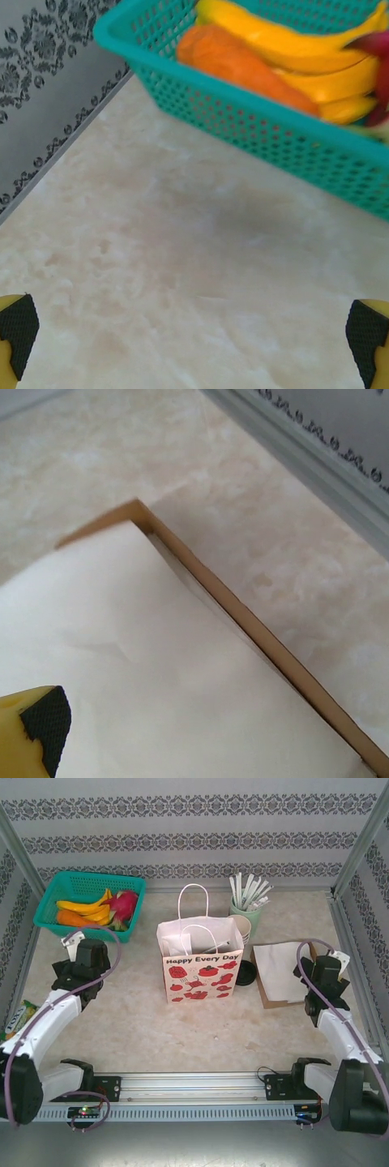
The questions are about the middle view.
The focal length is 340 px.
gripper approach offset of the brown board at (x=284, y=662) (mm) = 85
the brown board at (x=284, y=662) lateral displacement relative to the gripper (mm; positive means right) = 31
